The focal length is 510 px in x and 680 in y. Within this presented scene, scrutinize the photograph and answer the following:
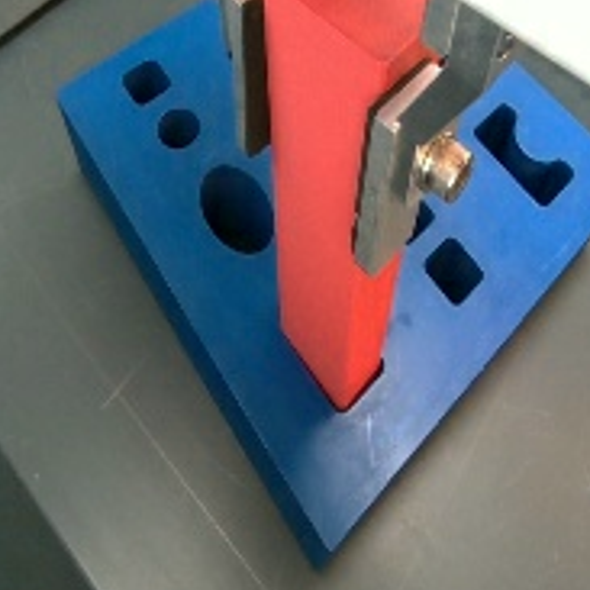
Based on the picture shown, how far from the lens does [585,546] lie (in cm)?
24.8

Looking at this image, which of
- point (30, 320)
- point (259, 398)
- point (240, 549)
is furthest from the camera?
point (30, 320)

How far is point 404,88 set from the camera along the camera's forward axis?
4.50 inches

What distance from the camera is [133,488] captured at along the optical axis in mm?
245

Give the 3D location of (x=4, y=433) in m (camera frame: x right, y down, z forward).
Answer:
(-0.146, 0.052, 0.251)

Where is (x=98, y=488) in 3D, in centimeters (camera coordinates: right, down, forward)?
(-9.6, 7.1, 24.4)

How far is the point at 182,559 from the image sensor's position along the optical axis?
0.234 meters

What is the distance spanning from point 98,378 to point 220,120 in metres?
0.122

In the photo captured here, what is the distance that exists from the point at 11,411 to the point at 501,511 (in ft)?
0.822

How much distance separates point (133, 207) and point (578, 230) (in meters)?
0.225

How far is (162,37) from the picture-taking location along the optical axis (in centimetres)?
29.4

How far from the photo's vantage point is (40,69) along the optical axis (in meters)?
0.348

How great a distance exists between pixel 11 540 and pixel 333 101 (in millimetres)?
185

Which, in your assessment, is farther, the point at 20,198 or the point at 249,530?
the point at 20,198

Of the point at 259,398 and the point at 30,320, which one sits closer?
the point at 259,398

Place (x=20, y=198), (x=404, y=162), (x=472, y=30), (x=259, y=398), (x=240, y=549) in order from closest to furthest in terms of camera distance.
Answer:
(x=472, y=30), (x=404, y=162), (x=259, y=398), (x=240, y=549), (x=20, y=198)

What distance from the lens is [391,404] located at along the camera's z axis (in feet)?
0.711

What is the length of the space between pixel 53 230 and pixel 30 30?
0.142 meters

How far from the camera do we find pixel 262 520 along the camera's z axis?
0.243m

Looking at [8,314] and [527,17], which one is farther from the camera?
[8,314]

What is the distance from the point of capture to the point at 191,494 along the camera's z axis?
0.246 meters

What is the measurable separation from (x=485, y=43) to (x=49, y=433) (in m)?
0.241

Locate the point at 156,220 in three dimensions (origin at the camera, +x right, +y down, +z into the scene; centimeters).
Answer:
(-6.8, -2.7, 24.5)
